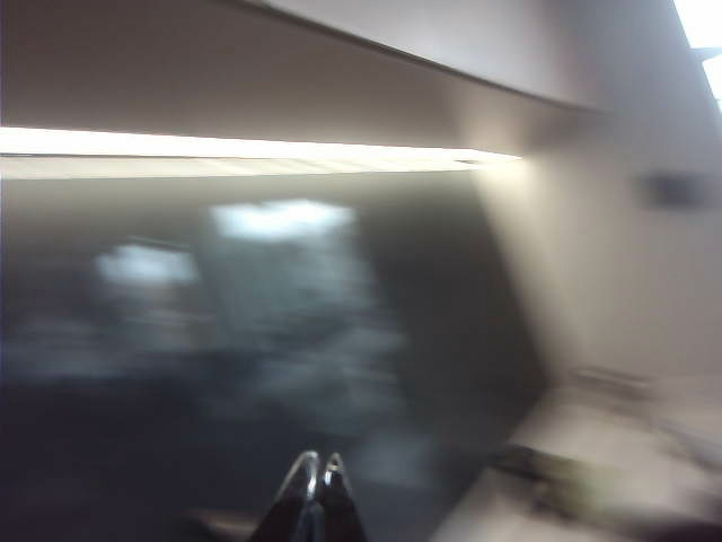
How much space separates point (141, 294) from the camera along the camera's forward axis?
0.655m

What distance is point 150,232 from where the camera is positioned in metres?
0.688

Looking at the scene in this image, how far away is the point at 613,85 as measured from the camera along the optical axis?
4.192 feet

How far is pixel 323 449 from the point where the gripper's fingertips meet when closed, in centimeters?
75.3

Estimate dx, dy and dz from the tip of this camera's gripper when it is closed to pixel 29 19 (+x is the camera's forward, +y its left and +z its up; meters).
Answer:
(0.302, 0.256, 0.235)

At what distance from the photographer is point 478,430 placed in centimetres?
114.9

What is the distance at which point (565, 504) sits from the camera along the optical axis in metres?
0.967

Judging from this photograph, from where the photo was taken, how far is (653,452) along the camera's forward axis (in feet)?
3.740

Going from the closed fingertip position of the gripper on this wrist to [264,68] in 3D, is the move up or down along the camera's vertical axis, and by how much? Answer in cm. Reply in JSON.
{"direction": "up", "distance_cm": 27.3}

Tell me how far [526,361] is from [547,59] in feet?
2.568

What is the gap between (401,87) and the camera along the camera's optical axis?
0.774 m

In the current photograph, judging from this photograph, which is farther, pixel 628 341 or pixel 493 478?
pixel 628 341

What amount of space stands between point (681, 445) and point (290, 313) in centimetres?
92.2

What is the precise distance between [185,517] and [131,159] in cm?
46.7

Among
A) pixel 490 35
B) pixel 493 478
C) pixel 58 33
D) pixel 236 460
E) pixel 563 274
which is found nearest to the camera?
pixel 58 33

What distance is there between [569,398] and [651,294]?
1.264 feet

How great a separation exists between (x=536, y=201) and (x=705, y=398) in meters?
0.652

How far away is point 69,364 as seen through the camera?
0.572 metres

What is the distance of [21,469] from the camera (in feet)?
1.688

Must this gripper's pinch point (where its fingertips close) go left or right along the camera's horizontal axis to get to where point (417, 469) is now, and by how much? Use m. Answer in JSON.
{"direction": "right", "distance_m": 0.098}

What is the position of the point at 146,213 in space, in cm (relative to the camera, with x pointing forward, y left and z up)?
(69.1, 30.2, 7.9)

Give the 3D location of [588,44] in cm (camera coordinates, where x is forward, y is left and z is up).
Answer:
(129.2, -54.6, 57.2)

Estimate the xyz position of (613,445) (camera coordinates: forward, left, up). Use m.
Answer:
(1.226, -0.578, -0.412)

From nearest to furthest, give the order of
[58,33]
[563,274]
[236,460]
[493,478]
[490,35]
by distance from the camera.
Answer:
[58,33]
[236,460]
[490,35]
[493,478]
[563,274]

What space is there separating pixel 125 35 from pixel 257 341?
445 mm

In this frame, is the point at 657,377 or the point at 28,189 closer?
the point at 28,189

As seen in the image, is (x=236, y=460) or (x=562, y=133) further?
(x=562, y=133)
